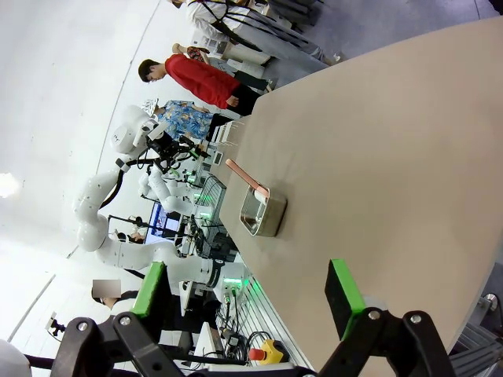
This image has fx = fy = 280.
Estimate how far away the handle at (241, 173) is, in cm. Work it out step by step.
Physical span ≈ 14.6 cm
Endpoints: (226, 160), (268, 196)
Apparent span = √((268 - 226)² + (196 - 160)²) = 55 px
Distance from the camera = focal length · physical span / apparent span = 280 · 14.6 / 55 = 74.3 cm
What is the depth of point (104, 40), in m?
3.91
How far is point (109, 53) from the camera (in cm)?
397.6
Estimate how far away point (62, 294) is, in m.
3.00
